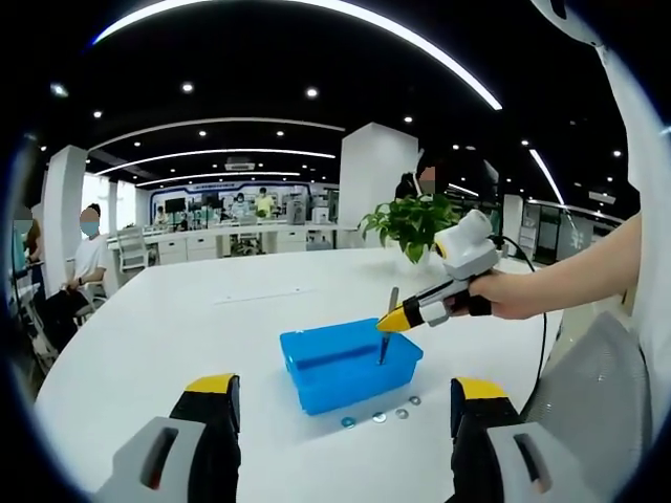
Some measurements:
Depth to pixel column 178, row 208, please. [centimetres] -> Estimated at 360.7 centimetres.
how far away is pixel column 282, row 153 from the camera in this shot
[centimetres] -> Close to 446.2 centimetres.
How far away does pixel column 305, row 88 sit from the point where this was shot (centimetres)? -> Pixel column 305, row 88 sits about 207.7 centimetres away.
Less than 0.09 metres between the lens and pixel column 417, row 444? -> No.
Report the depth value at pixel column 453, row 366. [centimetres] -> Close to 31.0 centimetres.
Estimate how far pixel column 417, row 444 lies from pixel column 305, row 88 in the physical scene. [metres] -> 3.228 metres
